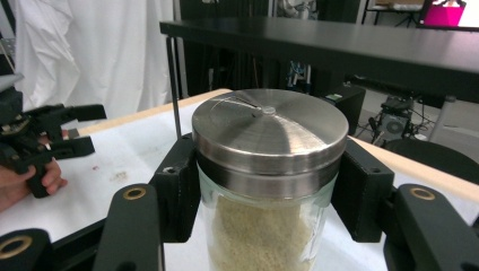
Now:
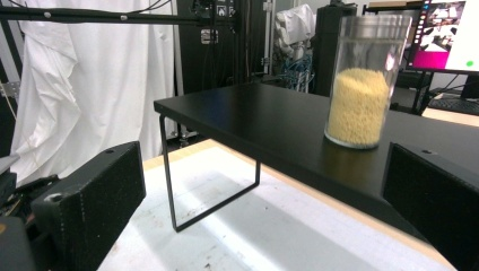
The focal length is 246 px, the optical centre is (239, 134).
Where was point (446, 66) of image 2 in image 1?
[460, 23]
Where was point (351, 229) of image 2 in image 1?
hidden
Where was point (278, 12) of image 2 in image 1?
out of view
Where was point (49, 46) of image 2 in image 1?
[41, 0]
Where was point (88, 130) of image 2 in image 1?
[89, 92]
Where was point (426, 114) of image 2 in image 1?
hidden
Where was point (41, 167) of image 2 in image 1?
hidden
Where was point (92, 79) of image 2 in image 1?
[89, 38]
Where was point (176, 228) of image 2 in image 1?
hidden
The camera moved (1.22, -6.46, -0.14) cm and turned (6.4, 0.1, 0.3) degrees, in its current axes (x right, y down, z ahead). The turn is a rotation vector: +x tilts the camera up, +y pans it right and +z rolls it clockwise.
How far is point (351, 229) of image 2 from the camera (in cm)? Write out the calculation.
Same point in image 1: hidden, so can't triangulate
Estimated depth ~ 41.0 cm
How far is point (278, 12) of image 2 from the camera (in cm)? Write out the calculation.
Same point in image 1: out of view, so can't triangulate
Estimated depth ~ 264.2 cm
